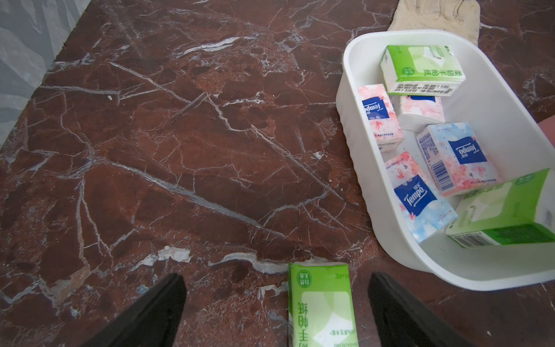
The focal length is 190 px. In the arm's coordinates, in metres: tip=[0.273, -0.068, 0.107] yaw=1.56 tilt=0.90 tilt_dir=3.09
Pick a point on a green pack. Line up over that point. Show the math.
Green pack: at (506, 213)
Spot straight below the gripper: (271, 274)
Offset right in the image ≈ 0.184 m
Offset up in the image ≈ 0.041 m
Image right, in the arm's axes = (cos(yaw), sin(yaw)) = (cos(1.56), sin(1.56)) = (0.011, 1.000)
Image up, in the arm's axes = (-sin(yaw), cos(yaw)) = (-1.000, 0.011)
Move = offset right · image right + offset up · image up = 0.184 · (0.011, 1.000) + 0.041 · (-1.000, 0.011) = (-0.039, 0.184) m
Target = tip + move = (0.273, -0.068) + (-0.039, 0.184) = (0.234, 0.116) m
Distance to move = √((-0.039)² + 0.184²) = 0.188 m
Already lined up (within 0.02 m)? 0.188 ≥ 0.02, so no
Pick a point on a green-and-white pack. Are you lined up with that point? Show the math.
Green-and-white pack: at (322, 326)
Spot straight below the gripper: (271, 274)
Offset right in the image ≈ 0.038 m
Offset up in the image ≈ -0.033 m
Image right, in the arm's axes = (cos(yaw), sin(yaw)) = (cos(1.56), sin(1.56)) = (0.011, 1.000)
Image up, in the arm's axes = (-sin(yaw), cos(yaw)) = (-1.000, 0.011)
Move = offset right · image right + offset up · image up = 0.038 · (0.011, 1.000) + (-0.033) · (-1.000, 0.011) = (0.033, 0.038) m
Target = tip + move = (0.273, -0.068) + (0.033, 0.038) = (0.306, -0.030) m
Distance to move = √(0.033² + 0.038²) = 0.050 m
Lined up (within 0.02 m)? 0.050 ≥ 0.02, so no
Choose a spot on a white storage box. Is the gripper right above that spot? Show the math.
White storage box: at (484, 104)
Spot straight below the gripper: (271, 274)
Offset right in the image ≈ 0.234 m
Offset up in the image ≈ 0.159 m
Image right, in the arm's axes = (cos(yaw), sin(yaw)) = (cos(1.56), sin(1.56)) = (0.011, 1.000)
Image up, in the arm's axes = (-sin(yaw), cos(yaw)) = (-1.000, 0.011)
Move = offset right · image right + offset up · image up = 0.234 · (0.011, 1.000) + 0.159 · (-1.000, 0.011) = (-0.156, 0.236) m
Target = tip + move = (0.273, -0.068) + (-0.156, 0.236) = (0.117, 0.168) m
Distance to move = √((-0.156)² + 0.236²) = 0.283 m
Lined up (within 0.02 m)? 0.283 ≥ 0.02, so no
